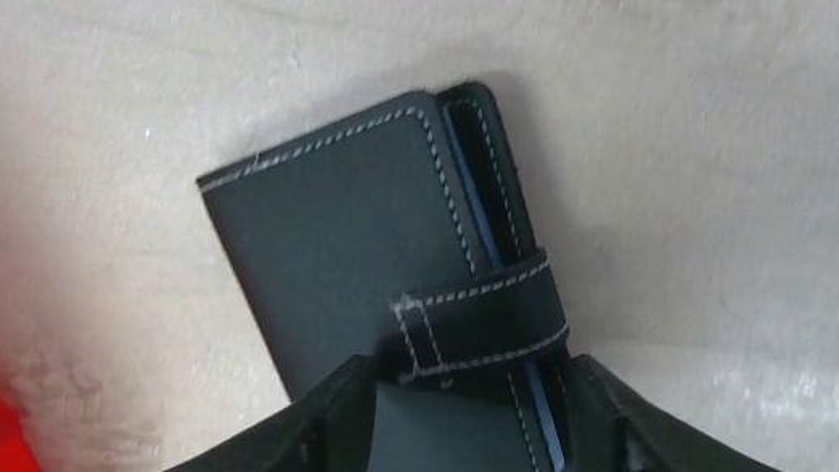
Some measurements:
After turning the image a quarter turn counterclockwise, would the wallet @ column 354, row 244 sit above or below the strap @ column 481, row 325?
below

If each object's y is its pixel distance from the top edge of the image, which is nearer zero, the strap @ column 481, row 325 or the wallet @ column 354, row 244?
the wallet

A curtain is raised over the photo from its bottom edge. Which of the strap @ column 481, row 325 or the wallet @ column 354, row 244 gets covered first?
the strap

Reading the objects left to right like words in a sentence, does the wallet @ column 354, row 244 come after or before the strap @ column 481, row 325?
before

